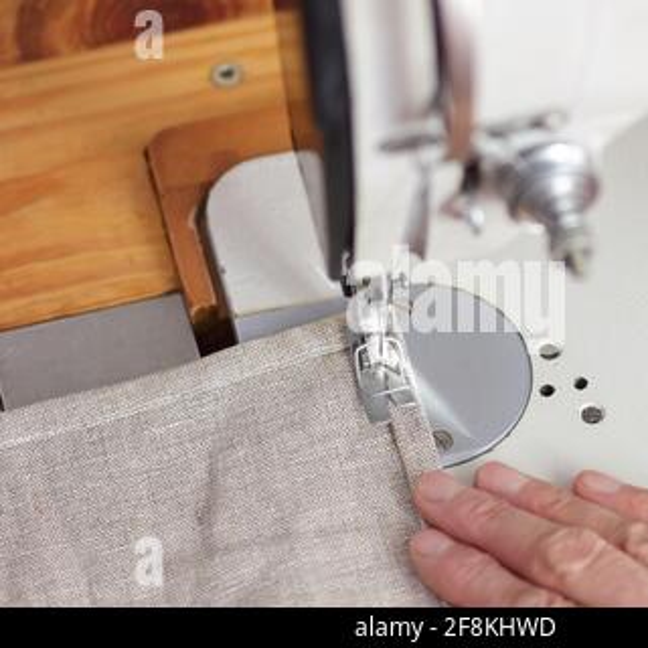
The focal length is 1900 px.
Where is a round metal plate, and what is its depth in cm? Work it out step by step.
Position in the image: (468, 371)
Endpoints: (450, 288), (482, 452)
Apparent span = √((482 − 450)² + (452 − 288)²) = 167 px
True span ≈ 5.4 cm
Depth = focal length × true span / apparent span = 1900 × 5.4 / 167 = 61.4 cm
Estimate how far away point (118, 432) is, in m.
0.594
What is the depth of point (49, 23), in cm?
70.7
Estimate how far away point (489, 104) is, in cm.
49.4
